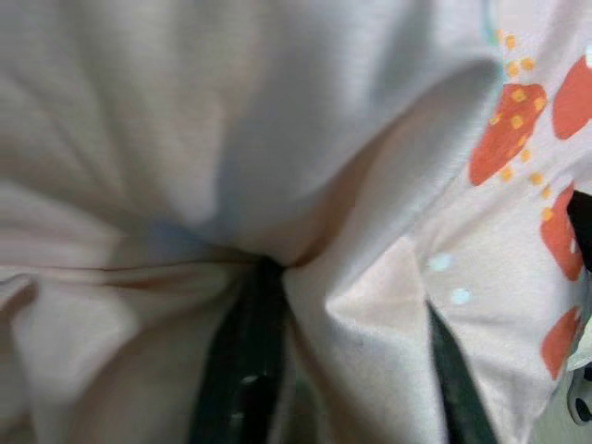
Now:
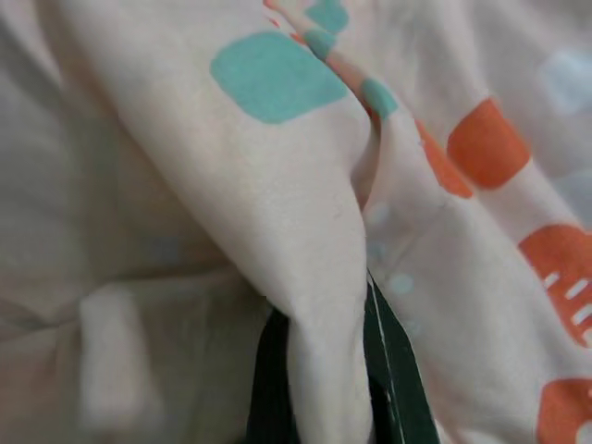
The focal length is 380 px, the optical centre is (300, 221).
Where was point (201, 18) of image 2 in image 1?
out of view
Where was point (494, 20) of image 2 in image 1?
out of view
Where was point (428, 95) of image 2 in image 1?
out of view
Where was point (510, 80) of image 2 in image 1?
out of view
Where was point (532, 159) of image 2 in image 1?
out of view
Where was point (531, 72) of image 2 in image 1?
out of view
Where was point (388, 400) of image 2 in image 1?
on the gripper
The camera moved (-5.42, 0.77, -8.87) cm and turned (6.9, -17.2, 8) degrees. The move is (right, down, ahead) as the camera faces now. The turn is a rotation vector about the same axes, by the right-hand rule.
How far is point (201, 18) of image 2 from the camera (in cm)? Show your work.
Match in image 1: out of view, so can't triangulate
Depth by eye ≈ 7.5 cm
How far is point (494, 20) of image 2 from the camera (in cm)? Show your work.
Match in image 1: out of view, so can't triangulate
Depth by eye ≈ 10.6 cm
